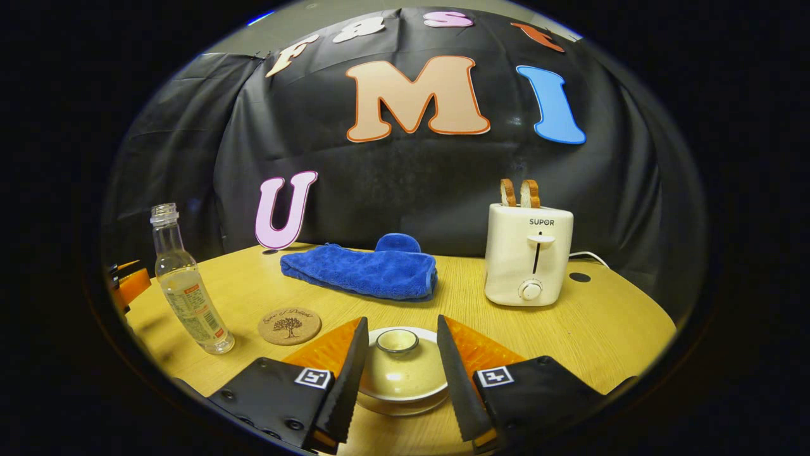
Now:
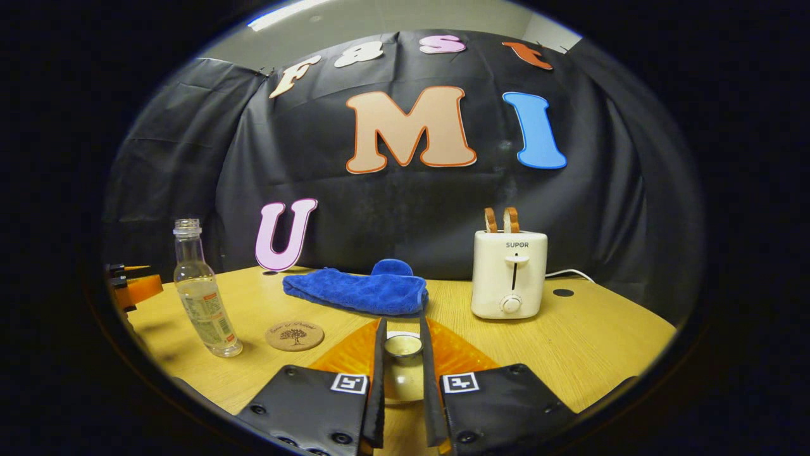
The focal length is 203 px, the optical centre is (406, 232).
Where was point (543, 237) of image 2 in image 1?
[568, 215]
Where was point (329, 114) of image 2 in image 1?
[328, 86]
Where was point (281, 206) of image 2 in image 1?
[280, 181]
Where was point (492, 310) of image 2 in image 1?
[508, 295]
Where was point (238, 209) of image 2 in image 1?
[237, 188]
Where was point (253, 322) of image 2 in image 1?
[246, 311]
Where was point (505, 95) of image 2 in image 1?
[518, 68]
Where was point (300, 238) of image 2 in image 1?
[301, 213]
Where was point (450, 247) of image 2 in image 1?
[460, 220]
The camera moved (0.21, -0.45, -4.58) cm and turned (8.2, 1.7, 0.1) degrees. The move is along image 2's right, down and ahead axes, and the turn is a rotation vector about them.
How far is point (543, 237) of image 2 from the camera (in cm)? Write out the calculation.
Same point in image 1: (568, 215)
Lens distortion: too large to triangulate
Estimated depth ≈ 27.4 cm
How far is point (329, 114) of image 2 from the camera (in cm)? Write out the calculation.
Same point in image 1: (328, 86)
Lens distortion: too large to triangulate
Estimated depth ≈ 59.4 cm
